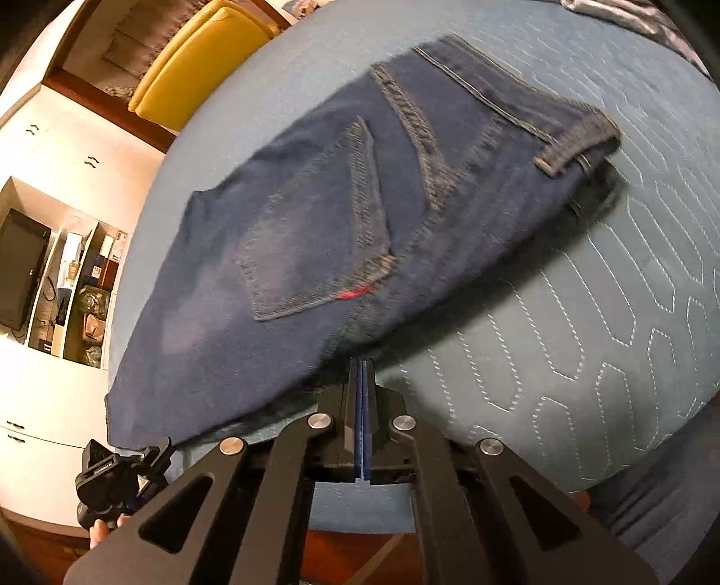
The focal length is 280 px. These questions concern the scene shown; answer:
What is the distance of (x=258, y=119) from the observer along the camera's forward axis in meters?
0.372

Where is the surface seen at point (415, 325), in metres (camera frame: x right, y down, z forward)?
(0.028, 0.014, 0.143)

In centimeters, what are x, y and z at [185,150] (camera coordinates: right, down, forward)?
(-60.6, -50.8, 71.0)

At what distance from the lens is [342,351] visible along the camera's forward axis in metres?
0.149

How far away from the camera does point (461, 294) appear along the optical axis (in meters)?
0.134

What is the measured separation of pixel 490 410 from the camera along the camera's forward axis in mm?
111

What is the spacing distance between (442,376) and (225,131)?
621 millimetres

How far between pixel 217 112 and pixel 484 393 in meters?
0.988

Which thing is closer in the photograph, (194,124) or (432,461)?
(432,461)

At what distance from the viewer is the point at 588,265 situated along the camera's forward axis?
10.1 centimetres

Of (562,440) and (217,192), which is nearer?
(562,440)

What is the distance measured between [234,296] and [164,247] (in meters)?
0.373

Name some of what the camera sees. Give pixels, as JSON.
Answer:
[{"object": "teal quilted bed", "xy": [608, 315]}]

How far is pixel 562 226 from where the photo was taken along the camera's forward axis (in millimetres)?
112

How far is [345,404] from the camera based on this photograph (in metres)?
0.094

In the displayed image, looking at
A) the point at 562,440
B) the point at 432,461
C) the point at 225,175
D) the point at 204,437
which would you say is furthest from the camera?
the point at 225,175

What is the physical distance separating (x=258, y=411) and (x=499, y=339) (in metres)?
0.164

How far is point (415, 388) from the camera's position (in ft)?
0.438
